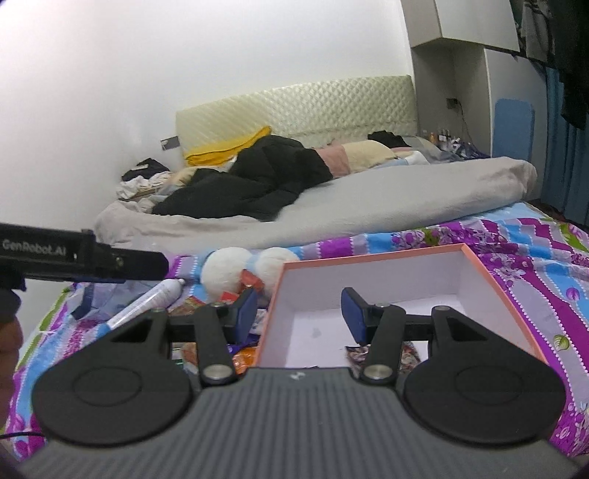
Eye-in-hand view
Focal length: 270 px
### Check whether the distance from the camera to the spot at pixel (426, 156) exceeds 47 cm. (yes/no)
Yes

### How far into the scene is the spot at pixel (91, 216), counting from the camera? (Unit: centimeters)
Approx. 138.5 cm

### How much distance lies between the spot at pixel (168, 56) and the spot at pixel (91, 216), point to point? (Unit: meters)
Approx. 1.354 m

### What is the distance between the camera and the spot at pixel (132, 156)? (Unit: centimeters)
Approx. 191.1 cm

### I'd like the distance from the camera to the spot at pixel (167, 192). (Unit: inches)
Approx. 45.4 in

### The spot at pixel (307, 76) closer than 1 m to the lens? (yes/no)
No

